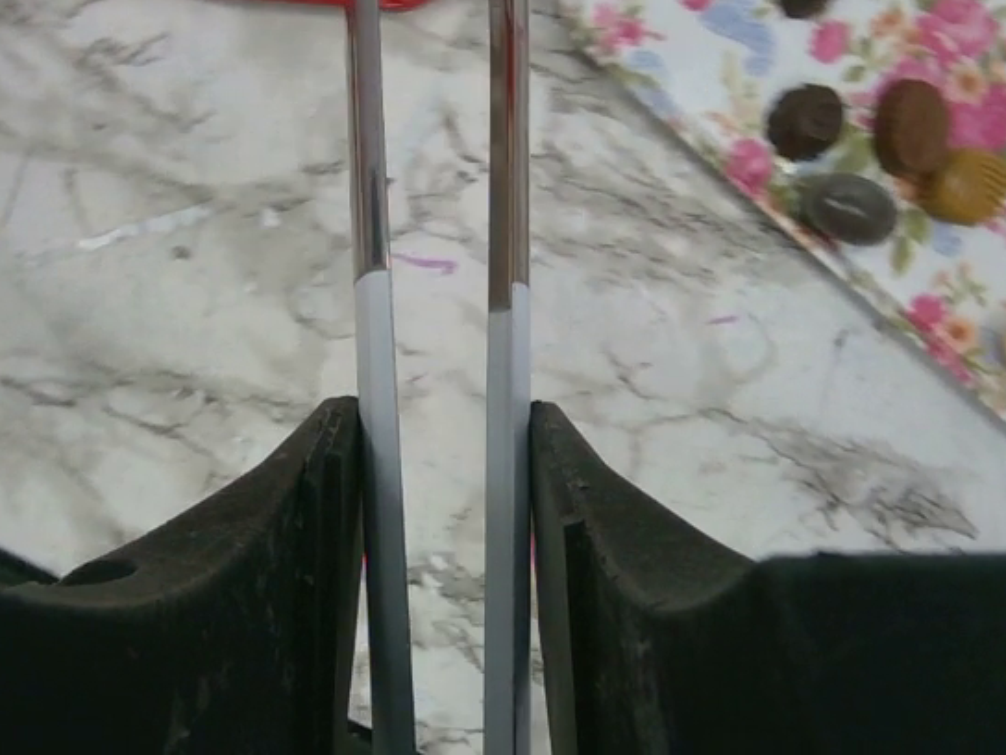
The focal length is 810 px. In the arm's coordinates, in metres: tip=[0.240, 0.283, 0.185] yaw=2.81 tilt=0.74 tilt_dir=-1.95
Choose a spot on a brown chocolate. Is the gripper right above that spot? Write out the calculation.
Brown chocolate: at (910, 111)
Where the gripper would land: (448, 305)
Error right in the picture ≈ 0.171 m
Error up in the picture ≈ 0.071 m
Picture right, in the arm's axes = (cos(yaw), sin(yaw)) = (cos(2.81), sin(2.81)) = (-0.946, 0.326)
Picture up, in the arm's axes = (-sin(yaw), cos(yaw)) = (-0.326, -0.946)
Move = error right × picture right + error up × picture up = 0.171 × (-0.946, 0.326) + 0.071 × (-0.326, -0.946) = (-0.185, -0.011) m
Target = tip + move = (0.240, 0.283) + (-0.185, -0.011) = (0.055, 0.272) m
Distance to move = √((-0.185)² + (-0.011)²) = 0.185 m
Lined up (within 0.02 m)? 0.185 ≥ 0.02, so no
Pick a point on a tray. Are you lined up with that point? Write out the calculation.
Tray: at (1003, 4)
Where the gripper would land: (448, 305)
Error right in the picture ≈ 0.212 m
Error up in the picture ≈ 0.112 m
Picture right, in the arm's axes = (cos(yaw), sin(yaw)) = (cos(2.81), sin(2.81)) = (-0.946, 0.326)
Picture up, in the arm's axes = (-sin(yaw), cos(yaw)) = (-0.326, -0.946)
Move = error right × picture right + error up × picture up = 0.212 × (-0.946, 0.326) + 0.112 × (-0.326, -0.946) = (-0.237, -0.037) m
Target = tip + move = (0.240, 0.283) + (-0.237, -0.037) = (0.003, 0.246) m
Distance to move = √((-0.237)² + (-0.037)²) = 0.240 m
Lined up (within 0.02 m)? 0.240 ≥ 0.02, so no
